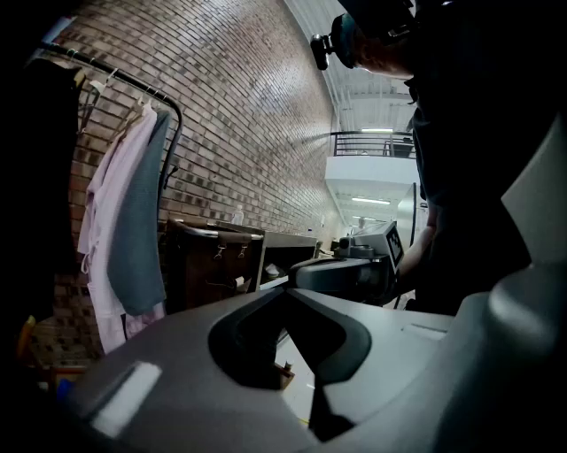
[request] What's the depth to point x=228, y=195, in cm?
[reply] 92.2 centimeters.
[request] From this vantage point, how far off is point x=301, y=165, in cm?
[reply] 190.0 centimeters.
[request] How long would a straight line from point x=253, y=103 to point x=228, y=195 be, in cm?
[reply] 87.1 centimeters.
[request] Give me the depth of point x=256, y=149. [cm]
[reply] 107.7 centimeters.
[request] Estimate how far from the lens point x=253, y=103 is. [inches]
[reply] 36.4 inches.
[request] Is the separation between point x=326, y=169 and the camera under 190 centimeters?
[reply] No.
